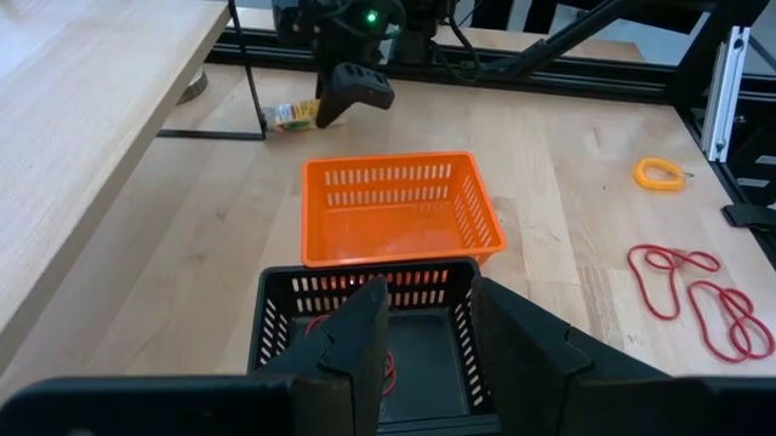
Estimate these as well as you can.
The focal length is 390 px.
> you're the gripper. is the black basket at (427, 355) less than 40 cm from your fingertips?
yes
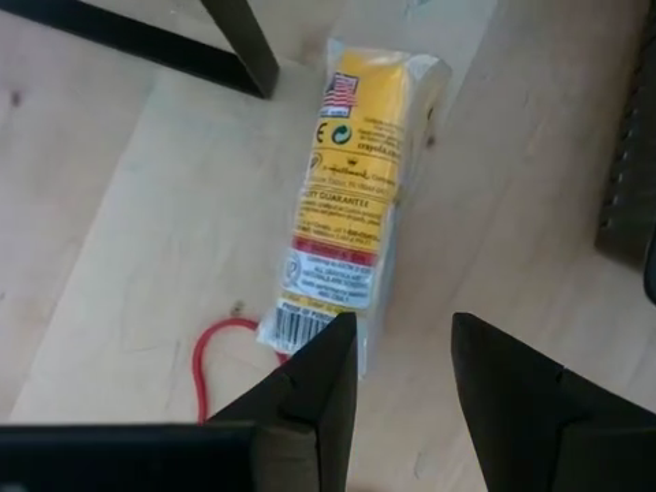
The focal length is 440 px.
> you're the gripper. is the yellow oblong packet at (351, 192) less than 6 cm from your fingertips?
yes
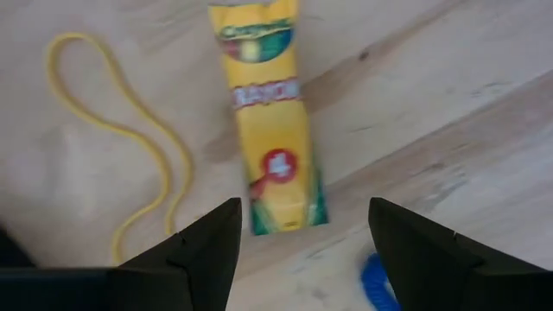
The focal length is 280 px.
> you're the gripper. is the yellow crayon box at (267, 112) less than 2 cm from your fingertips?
no
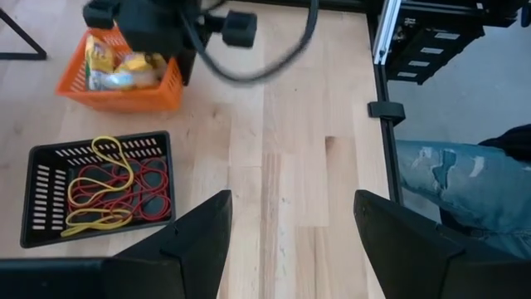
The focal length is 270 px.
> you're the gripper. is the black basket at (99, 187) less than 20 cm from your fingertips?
no
